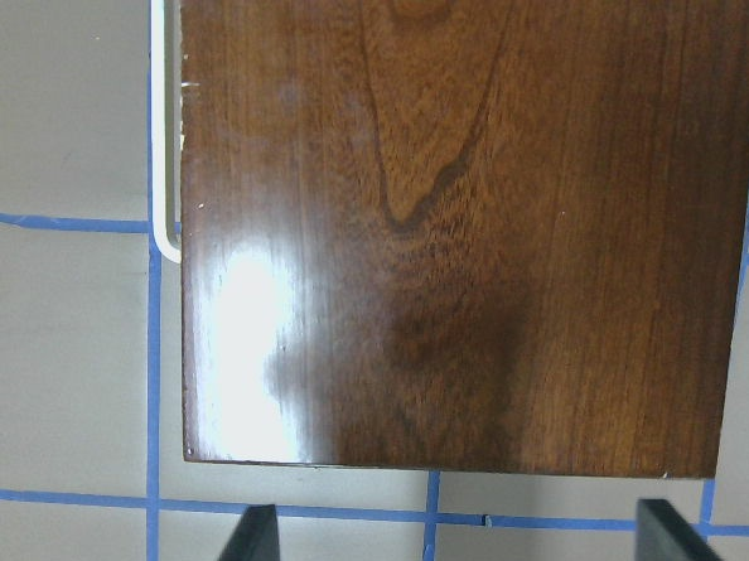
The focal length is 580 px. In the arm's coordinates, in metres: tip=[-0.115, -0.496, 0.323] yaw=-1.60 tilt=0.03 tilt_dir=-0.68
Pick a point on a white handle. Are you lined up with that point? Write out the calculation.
White handle: at (164, 232)
Spot straight below the gripper: (430, 403)
Gap right in the picture ≈ -0.142 m
Gap up in the picture ≈ 0.087 m
Picture right, in the arm's axes = (cos(yaw), sin(yaw)) = (cos(-1.60), sin(-1.60)) = (-0.029, -1.000)
Picture up, in the arm's axes = (-sin(yaw), cos(yaw)) = (1.000, -0.029)
Move = gap right · picture right + gap up · picture up = -0.142 · (-0.029, -1.000) + 0.087 · (1.000, -0.029) = (0.091, 0.139) m
New position = tip + move = (-0.115, -0.496) + (0.091, 0.139) = (-0.024, -0.357) m
Length of the move = √(0.091² + 0.139²) = 0.166 m
Lined up (within 0.02 m)? 0.166 ≥ 0.02, so no
